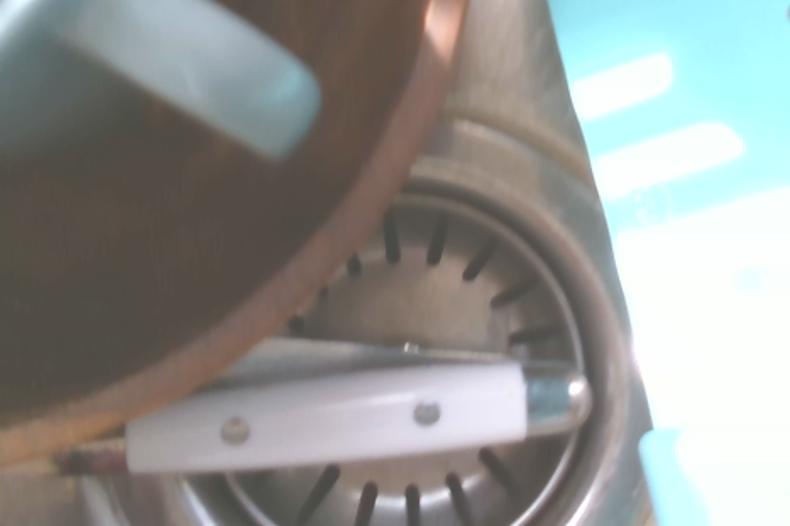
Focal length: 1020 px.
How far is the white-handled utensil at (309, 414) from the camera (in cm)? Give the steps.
Real size ≈ 2.5 cm
Edges: (304, 343), (313, 464)
Apparent size = sqrt((313 - 304)^2 + (464 - 343)^2) = 121 px
Depth = focal length * real size / apparent size = 1020 * 2.5 / 121 = 21.1 cm
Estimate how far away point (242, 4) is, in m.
0.20
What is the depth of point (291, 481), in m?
0.22
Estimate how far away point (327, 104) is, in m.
0.19
